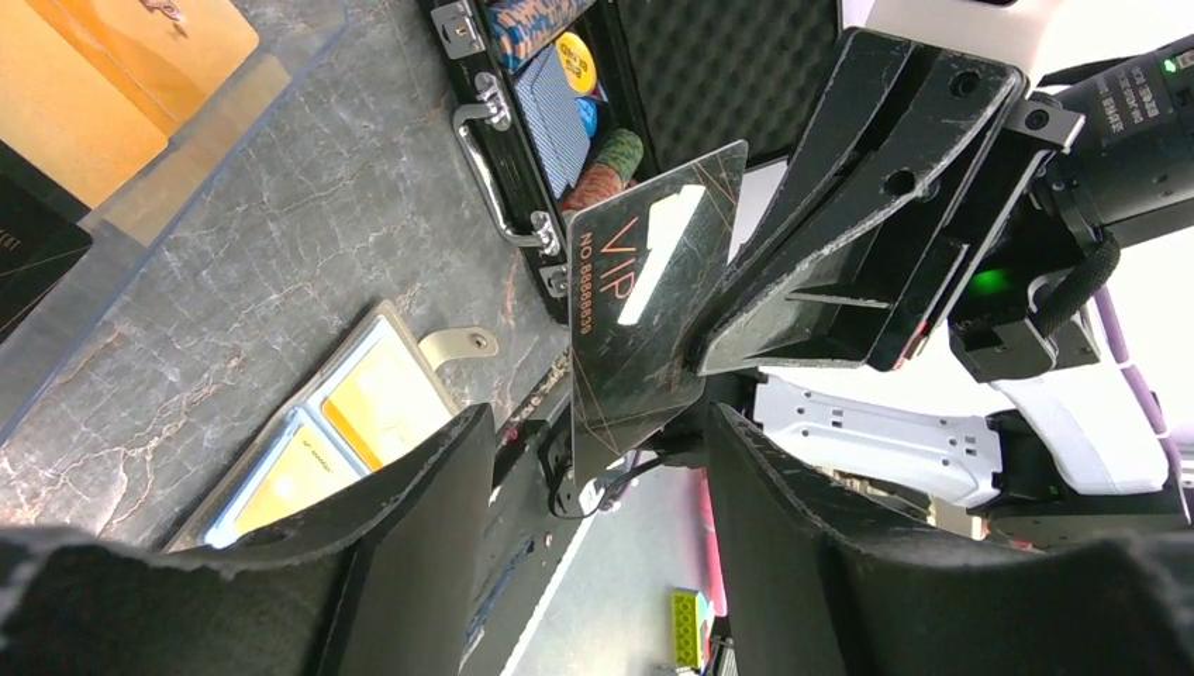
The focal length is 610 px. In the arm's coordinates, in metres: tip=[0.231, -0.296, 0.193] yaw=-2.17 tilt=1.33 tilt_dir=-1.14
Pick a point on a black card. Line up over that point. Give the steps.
Black card: at (648, 309)
Where the gripper would land: (583, 415)
Offset right in the image: about 0.004 m
Offset up in the image: about 0.026 m
Image right, in the arm's axes = (cos(yaw), sin(yaw)) = (cos(-2.17), sin(-2.17)) = (-0.564, -0.826)
Image up, in the arm's axes = (-sin(yaw), cos(yaw)) = (0.826, -0.564)
Move = offset right * image right + offset up * image up = 0.004 * (-0.564, -0.826) + 0.026 * (0.826, -0.564) = (0.019, -0.018) m
New position = tip + move = (0.231, -0.296) + (0.019, -0.018) = (0.250, -0.314) m
Length of the move = sqrt(0.019^2 + (-0.018)^2) = 0.026 m
Lined up to begin with (within 0.02 m)? 0.026 >= 0.02, so no
